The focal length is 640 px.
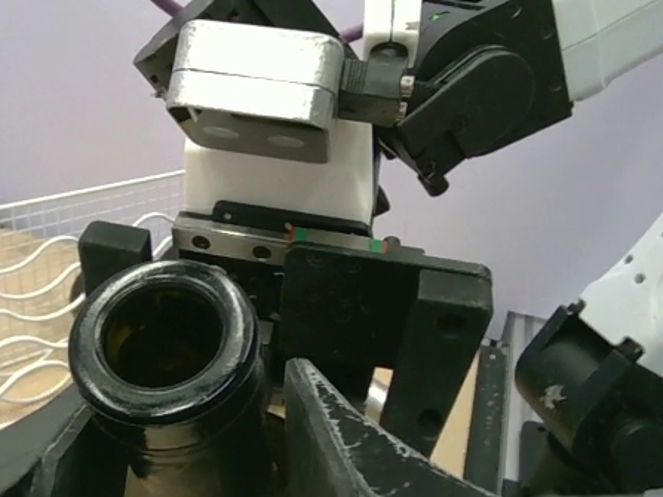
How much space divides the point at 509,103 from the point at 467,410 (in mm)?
373

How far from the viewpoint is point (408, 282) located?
0.647 feet

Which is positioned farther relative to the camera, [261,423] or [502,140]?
[502,140]

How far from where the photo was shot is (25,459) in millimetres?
80

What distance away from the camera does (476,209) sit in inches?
27.63

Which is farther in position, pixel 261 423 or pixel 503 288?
pixel 503 288

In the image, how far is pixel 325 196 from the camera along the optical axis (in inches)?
7.82

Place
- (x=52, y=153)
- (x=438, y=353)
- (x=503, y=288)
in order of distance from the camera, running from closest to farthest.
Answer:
(x=438, y=353), (x=503, y=288), (x=52, y=153)

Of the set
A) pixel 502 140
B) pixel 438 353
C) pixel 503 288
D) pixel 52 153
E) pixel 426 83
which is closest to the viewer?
pixel 438 353

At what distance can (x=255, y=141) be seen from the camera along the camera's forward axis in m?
0.172

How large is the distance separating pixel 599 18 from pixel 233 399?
0.813 feet

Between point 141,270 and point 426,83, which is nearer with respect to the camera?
point 141,270

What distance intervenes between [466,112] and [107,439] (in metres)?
0.198

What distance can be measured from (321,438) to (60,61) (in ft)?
2.605

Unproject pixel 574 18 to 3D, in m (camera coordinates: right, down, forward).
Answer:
(0.096, -0.092, 0.273)

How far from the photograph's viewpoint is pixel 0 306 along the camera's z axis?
2.089ft

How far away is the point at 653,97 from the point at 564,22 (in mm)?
402

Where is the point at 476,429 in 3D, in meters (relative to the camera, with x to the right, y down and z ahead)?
(0.119, 0.152, 0.552)

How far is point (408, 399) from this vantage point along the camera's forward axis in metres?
0.198

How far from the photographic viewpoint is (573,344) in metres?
0.405

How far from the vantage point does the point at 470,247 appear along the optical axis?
0.721 meters

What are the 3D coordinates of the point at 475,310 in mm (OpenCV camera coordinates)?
(39, 18, 186)

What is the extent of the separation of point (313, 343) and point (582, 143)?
51.6 cm
